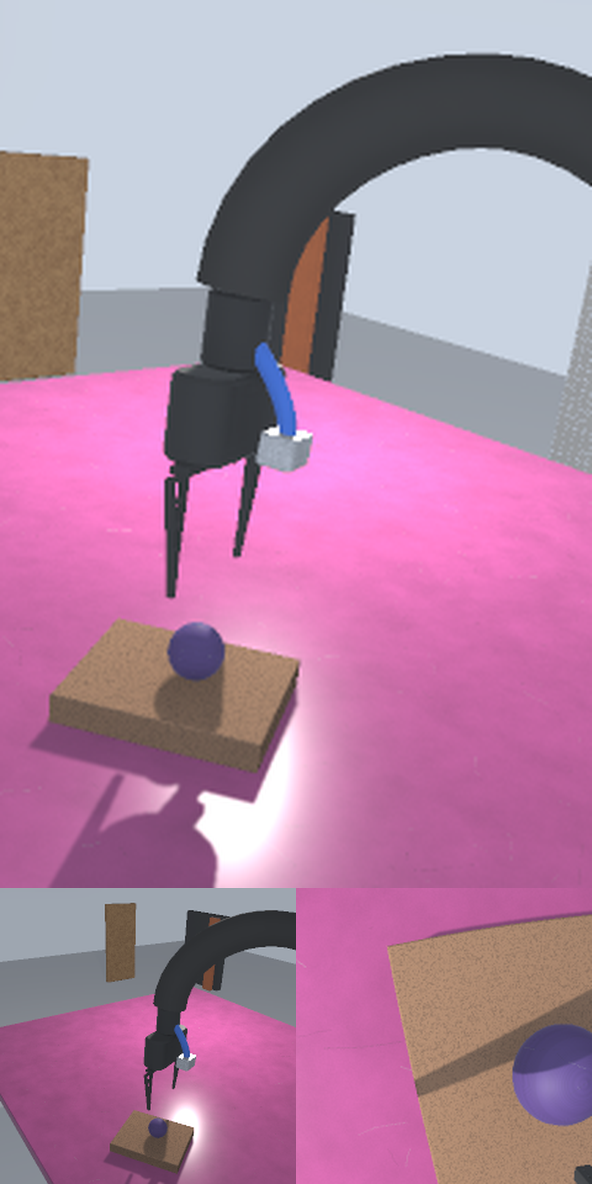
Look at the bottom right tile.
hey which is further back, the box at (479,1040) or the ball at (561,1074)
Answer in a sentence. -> When the box at (479,1040) and the ball at (561,1074) are compared by camera distance, the farther is the box.
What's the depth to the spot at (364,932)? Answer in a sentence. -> The spot at (364,932) appears at a camera distance of 16.4 cm.
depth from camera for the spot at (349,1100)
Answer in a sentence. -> The spot at (349,1100) is at a depth of 16.8 cm.
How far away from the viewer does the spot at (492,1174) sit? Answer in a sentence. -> The camera sees the spot at (492,1174) at a depth of 15.3 cm.
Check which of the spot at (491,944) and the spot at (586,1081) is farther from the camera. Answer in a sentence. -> Comparing the spot at (491,944) with the spot at (586,1081), the object at greater depth is the spot at (491,944).
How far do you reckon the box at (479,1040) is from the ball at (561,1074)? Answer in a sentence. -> The ball at (561,1074) lies at a distance from the box at (479,1040) of about 4.5 cm.
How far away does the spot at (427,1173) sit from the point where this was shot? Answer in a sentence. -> The camera sees the spot at (427,1173) at a depth of 17.3 cm.
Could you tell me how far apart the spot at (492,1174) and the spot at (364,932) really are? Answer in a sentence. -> Between the spot at (492,1174) and the spot at (364,932), the distance is 13.0 cm.
